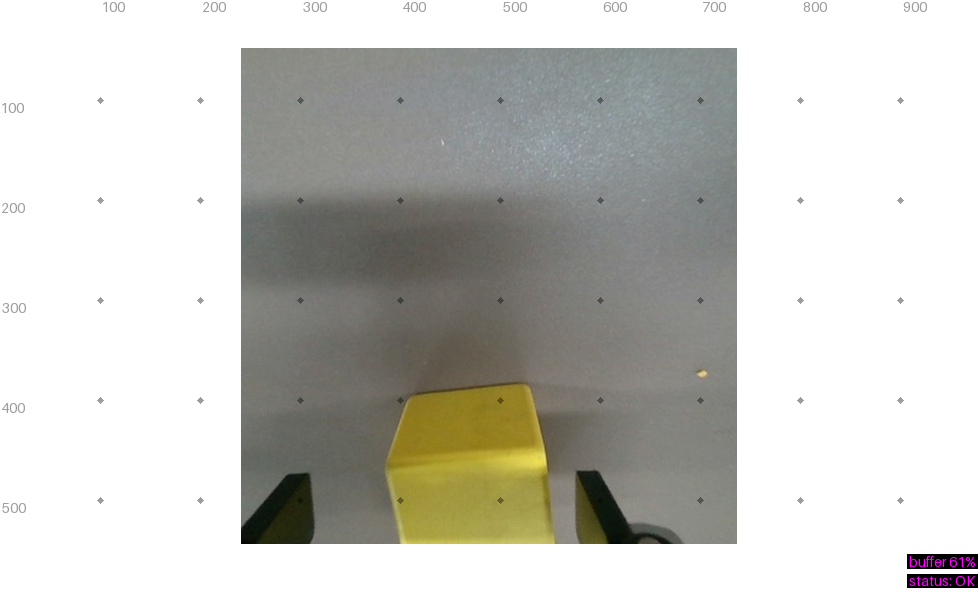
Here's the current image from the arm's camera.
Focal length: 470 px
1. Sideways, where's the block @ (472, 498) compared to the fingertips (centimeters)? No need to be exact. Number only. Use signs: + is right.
+1
